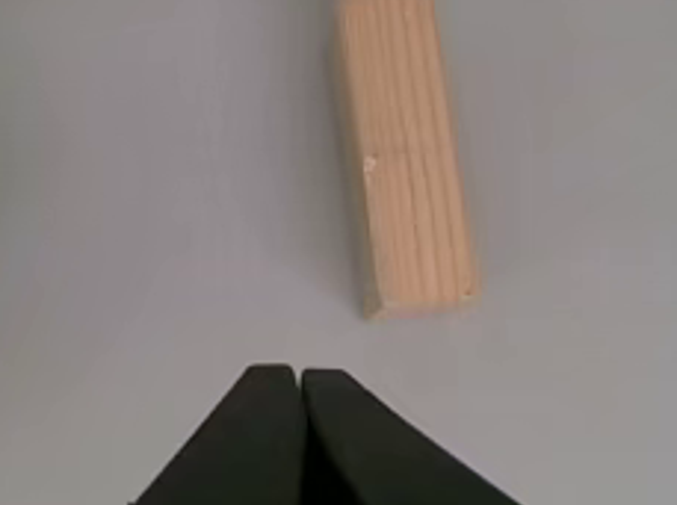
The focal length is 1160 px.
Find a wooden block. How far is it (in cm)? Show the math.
Pixel: (400, 140)
Endpoints: (350, 152), (453, 140)
Size in the image = sqrt((453 - 350)^2 + (152 - 140)^2) = 104 px
Physical size ≈ 3.8 cm
Distance = focal length * physical size / size in the image = 1160 * 3.8 / 104 = 42.4 cm
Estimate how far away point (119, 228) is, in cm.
48.8
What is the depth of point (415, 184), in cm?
42.5
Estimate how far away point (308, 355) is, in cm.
47.6
